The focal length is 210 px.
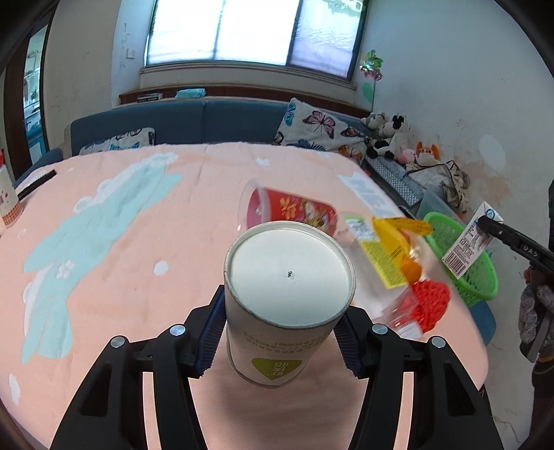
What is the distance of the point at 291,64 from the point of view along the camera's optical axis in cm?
152.2

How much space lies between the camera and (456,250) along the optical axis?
8.18 inches

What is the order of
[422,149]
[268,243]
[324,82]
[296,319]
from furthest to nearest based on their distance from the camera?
[324,82] → [422,149] → [268,243] → [296,319]

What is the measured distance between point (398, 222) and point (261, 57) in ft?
6.601

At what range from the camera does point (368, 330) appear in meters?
0.075

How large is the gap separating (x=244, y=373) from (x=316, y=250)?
0.095 meters

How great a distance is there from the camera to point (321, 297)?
7.8 centimetres

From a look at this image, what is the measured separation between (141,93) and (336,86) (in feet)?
5.616

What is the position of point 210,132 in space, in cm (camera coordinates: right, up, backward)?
(-39.0, 61.7, -112.3)

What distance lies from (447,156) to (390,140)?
417 mm

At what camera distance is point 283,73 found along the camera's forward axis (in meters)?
1.507

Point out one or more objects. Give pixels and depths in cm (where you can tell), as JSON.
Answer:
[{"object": "basket", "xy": [480, 280]}, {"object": "peach tablecloth", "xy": [121, 260], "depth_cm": 21.9}, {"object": "white paper cup", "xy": [287, 294], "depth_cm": 7.8}, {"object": "carton", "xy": [469, 242]}, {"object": "red cup", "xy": [290, 210], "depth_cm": 23.1}]

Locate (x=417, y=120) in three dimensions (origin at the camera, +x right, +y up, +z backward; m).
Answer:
(0.940, 0.769, -1.035)

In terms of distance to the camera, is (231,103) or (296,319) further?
(231,103)

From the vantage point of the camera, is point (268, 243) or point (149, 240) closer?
point (268, 243)

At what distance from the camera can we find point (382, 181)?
1.180m

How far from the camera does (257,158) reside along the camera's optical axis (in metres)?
0.496

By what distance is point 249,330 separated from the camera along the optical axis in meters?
0.078
